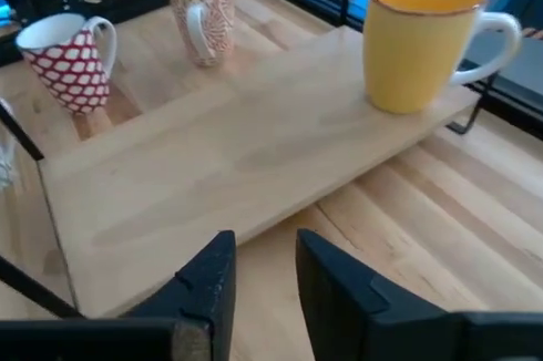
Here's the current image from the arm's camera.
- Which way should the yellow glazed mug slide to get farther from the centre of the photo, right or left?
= right
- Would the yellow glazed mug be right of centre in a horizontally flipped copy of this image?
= no
